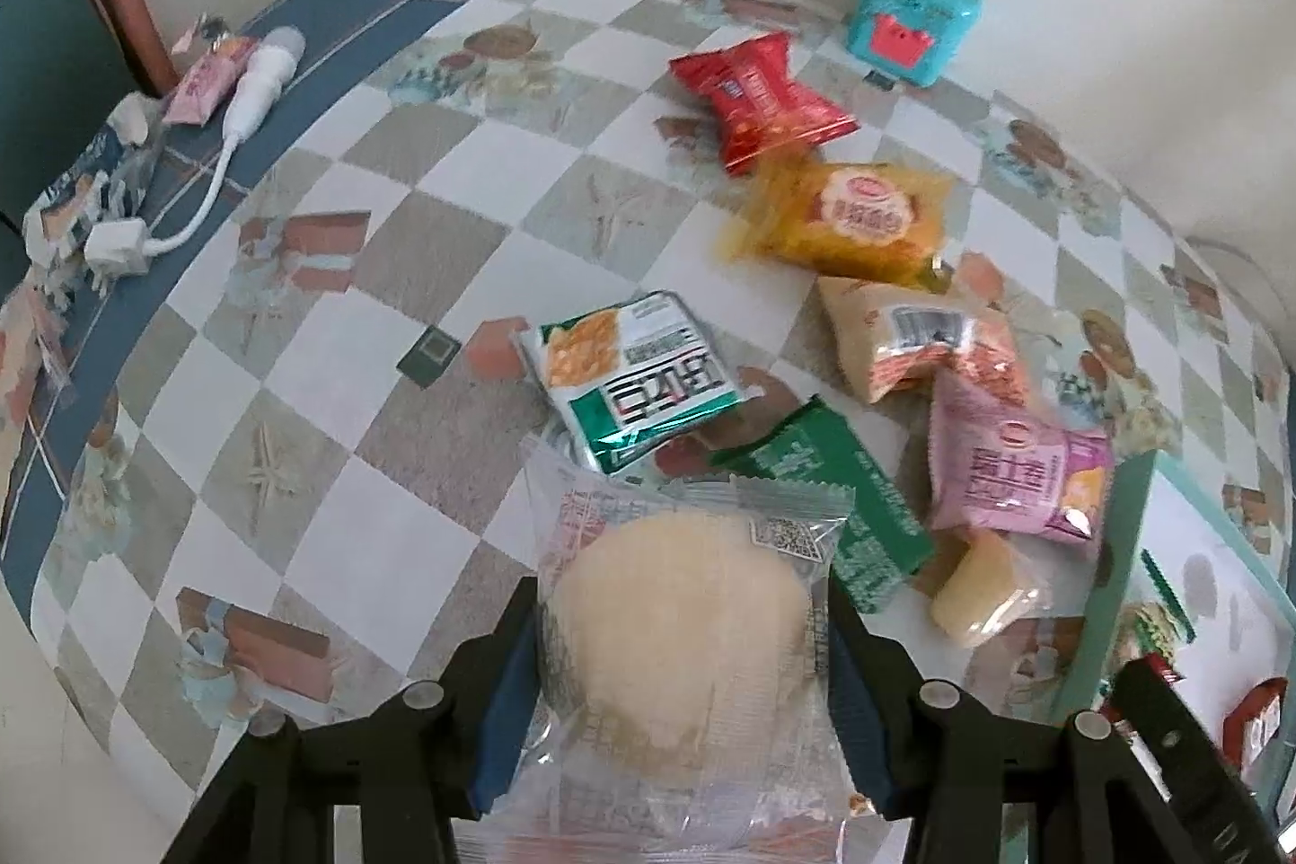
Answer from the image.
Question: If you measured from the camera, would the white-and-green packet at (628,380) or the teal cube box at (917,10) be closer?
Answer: The white-and-green packet is nearer.

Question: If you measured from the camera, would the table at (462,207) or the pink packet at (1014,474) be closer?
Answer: The pink packet is nearer.

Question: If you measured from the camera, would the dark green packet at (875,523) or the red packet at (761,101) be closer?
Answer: The dark green packet is nearer.

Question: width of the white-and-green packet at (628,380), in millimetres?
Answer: Close to 60 mm.

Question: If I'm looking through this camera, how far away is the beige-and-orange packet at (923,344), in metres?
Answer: Somewhere near 0.194 m.

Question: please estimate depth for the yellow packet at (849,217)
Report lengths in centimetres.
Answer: That's 20.8 cm.

